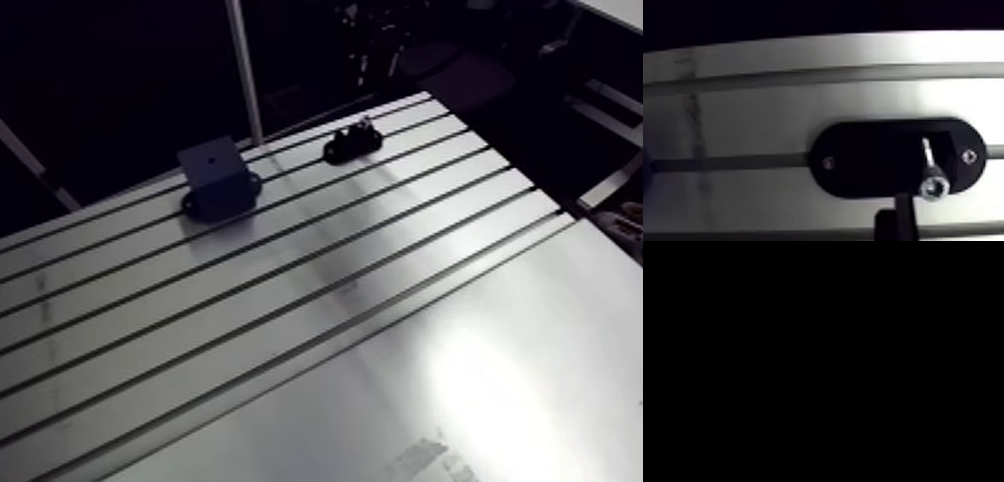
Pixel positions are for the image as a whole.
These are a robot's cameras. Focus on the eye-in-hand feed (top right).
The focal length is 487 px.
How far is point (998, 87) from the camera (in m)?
0.282
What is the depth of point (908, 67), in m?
0.286
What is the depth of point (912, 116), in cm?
28.6
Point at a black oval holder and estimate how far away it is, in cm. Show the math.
Position in the image: (864, 158)
Edges: (806, 158), (987, 158)
Size in pixels = 987 - 806 = 181 px
Physical size ≈ 10.6 cm
Depth = focal length × physical size / size in pixels = 487 × 10.6 / 181 = 28.5 cm
